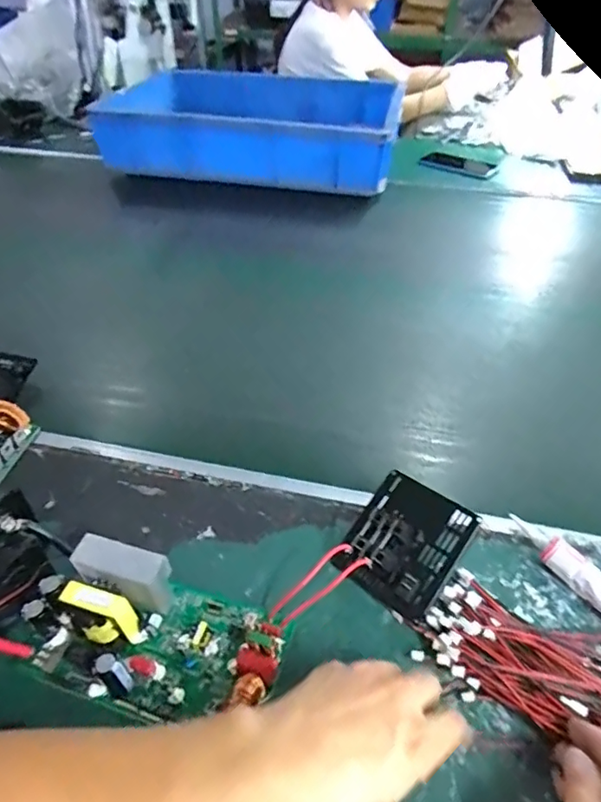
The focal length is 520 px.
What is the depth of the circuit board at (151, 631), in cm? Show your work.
Opposite edges: (37, 580), (277, 676)
Physical span ~ 18.6 cm
Span in the image = sqrt((277 - 37)**2 + (676 - 580)**2) = 258 px
Distance = focal length * physical span / span in the image = 520 * 18.6 / 258 = 37.5 cm
